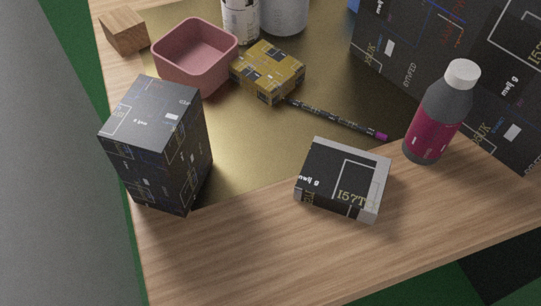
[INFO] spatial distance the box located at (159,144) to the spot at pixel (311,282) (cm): 20.5
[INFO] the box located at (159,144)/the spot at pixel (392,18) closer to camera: box located at (159,144)
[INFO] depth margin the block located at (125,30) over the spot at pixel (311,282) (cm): 15.2
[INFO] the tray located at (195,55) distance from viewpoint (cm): 59.8
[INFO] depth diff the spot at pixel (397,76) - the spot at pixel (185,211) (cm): 11.3
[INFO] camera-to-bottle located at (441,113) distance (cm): 42.2
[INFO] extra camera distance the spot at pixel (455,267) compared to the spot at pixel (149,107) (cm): 100.1
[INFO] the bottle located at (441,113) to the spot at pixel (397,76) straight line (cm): 15.2
